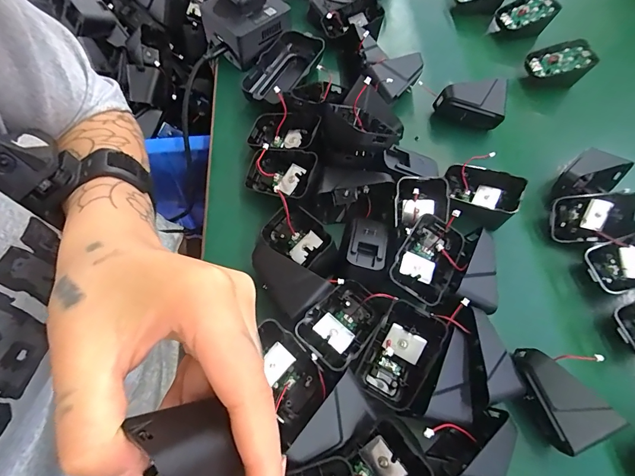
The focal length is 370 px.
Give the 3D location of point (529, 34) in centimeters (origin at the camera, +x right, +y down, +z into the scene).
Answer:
(27.5, -26.5, 47.9)

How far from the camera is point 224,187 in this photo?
0.355 m

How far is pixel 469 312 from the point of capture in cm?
26.6

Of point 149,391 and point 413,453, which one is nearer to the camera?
point 413,453

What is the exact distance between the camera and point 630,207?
1.080 ft

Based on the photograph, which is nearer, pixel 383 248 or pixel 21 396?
pixel 21 396

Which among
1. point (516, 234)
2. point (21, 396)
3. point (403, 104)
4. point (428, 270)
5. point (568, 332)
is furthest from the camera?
point (403, 104)

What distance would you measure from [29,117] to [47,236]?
9.1 cm

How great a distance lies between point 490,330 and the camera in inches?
10.47

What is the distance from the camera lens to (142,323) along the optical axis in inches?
5.47

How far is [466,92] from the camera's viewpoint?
1.211 ft

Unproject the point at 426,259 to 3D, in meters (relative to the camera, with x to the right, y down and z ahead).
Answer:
(0.090, 0.017, 0.304)

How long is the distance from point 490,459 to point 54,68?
36.9 centimetres

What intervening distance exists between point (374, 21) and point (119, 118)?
30.2 centimetres

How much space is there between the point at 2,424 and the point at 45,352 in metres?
0.039

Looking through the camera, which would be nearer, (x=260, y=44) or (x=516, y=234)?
(x=516, y=234)

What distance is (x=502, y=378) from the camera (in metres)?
0.251

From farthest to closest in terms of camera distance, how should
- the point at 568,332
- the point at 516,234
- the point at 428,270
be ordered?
the point at 516,234, the point at 568,332, the point at 428,270

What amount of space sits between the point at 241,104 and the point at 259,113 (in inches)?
1.04

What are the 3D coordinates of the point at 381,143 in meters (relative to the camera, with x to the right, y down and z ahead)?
(0.053, -0.078, 0.304)

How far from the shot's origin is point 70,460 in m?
0.115

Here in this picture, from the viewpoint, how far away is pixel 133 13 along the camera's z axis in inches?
18.69

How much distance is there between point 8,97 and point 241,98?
20.4cm
